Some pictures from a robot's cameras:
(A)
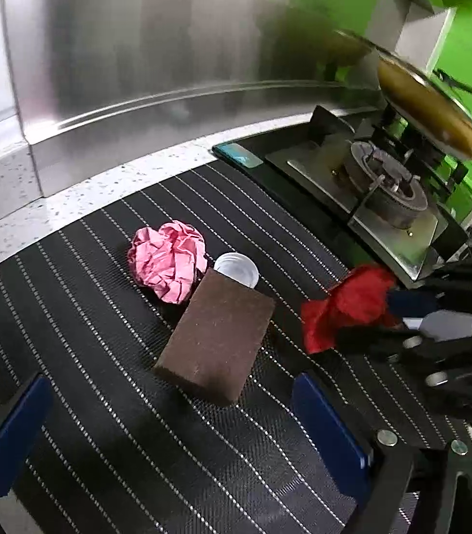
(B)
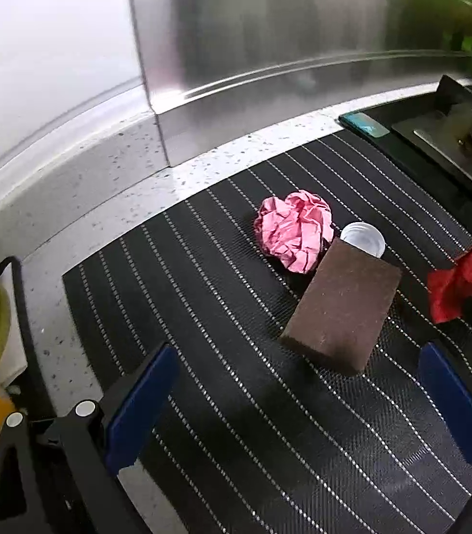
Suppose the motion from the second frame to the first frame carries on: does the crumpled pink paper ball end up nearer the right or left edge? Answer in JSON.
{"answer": "left"}
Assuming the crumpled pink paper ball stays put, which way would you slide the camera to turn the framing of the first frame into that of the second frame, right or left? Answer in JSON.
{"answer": "left"}
